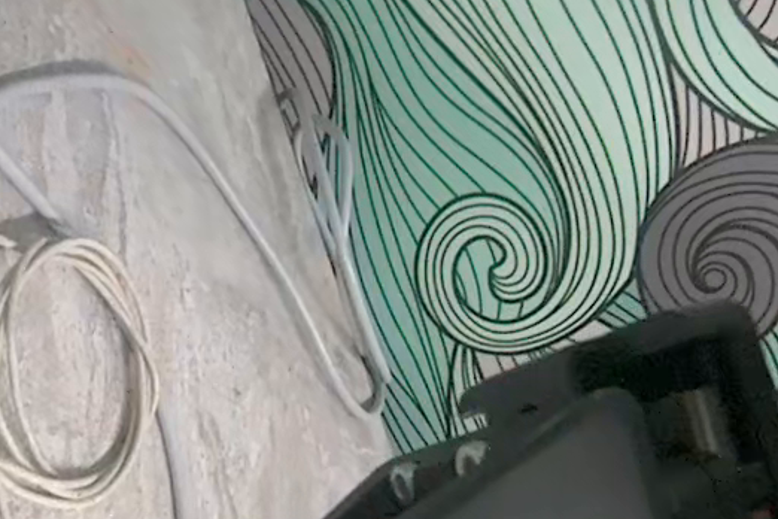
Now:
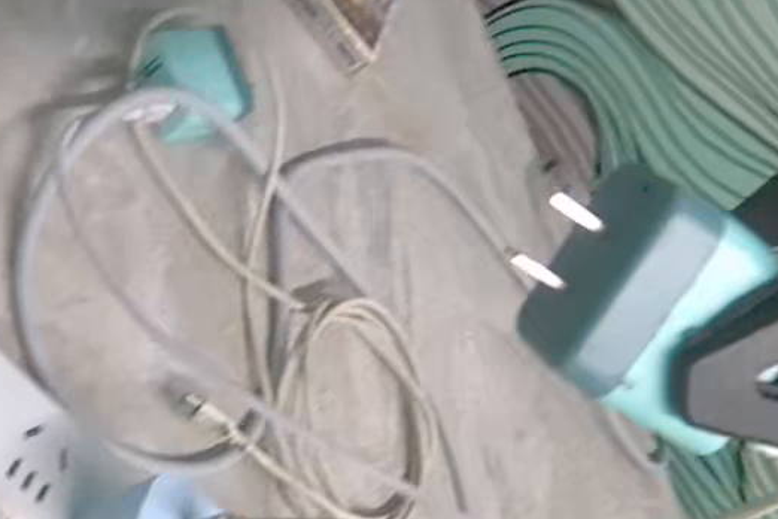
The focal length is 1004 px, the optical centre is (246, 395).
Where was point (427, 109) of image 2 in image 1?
[152, 29]
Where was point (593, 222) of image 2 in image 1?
moved
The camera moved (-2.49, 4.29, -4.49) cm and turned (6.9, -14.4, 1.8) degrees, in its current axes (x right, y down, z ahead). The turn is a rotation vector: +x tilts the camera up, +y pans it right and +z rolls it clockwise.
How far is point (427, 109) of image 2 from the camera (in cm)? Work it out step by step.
Same point in image 1: (152, 29)
Lens distortion: small, but non-square pixels can throw off triangulation
Depth ≈ 61.1 cm
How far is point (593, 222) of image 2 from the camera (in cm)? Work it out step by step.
Same point in image 1: it moved, so can't triangulate
Depth ≈ 21.0 cm
